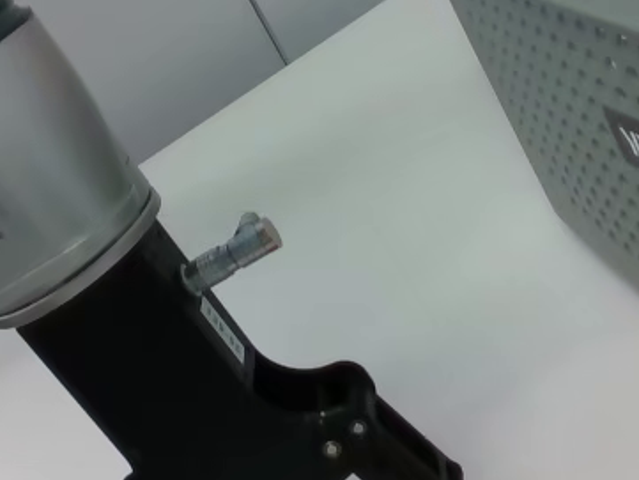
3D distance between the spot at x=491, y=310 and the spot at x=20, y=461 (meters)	0.245
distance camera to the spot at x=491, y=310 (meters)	0.457
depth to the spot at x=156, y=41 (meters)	0.760
